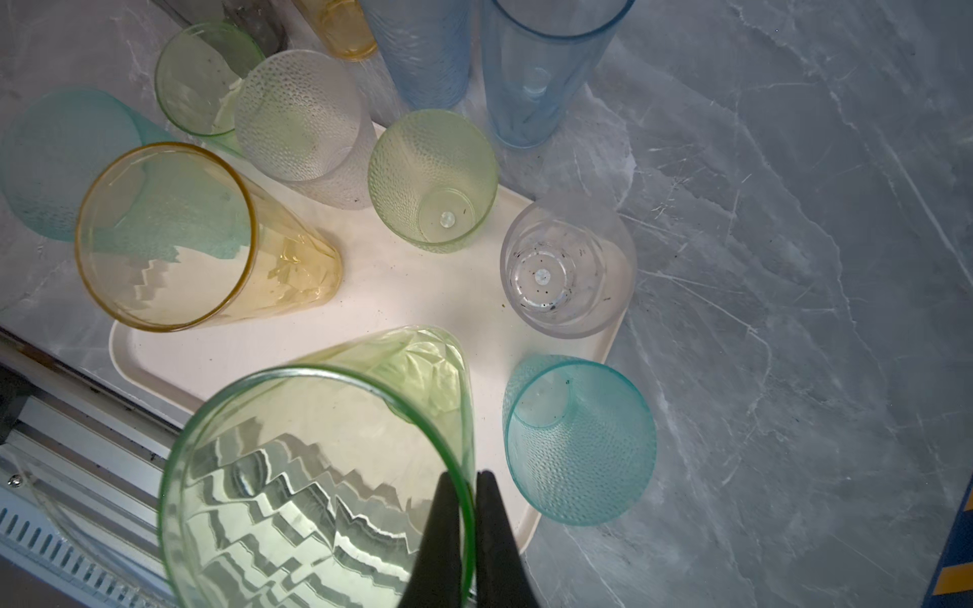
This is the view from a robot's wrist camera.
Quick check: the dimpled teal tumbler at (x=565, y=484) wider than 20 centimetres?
no
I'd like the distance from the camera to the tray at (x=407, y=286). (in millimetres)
roughly 296 millimetres
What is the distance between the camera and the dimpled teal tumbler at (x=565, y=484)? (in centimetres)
roughly 17.9 centimetres
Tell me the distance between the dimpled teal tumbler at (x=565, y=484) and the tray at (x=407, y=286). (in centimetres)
roughly 18.7 centimetres
